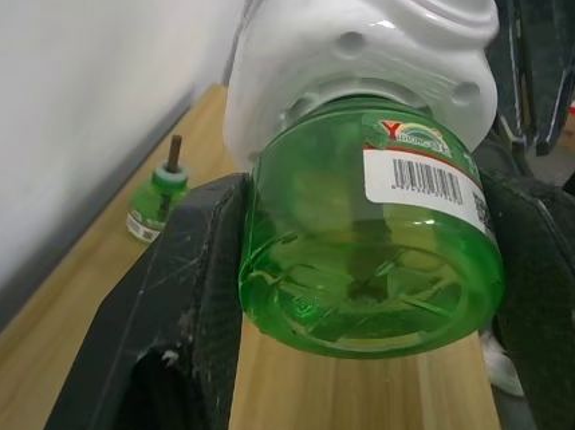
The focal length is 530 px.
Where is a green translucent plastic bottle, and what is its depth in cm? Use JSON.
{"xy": [366, 247], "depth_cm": 7.5}
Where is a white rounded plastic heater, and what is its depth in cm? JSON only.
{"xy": [359, 52], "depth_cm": 9.4}
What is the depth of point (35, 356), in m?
0.263
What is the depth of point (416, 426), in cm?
30.5
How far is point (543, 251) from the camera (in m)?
0.071
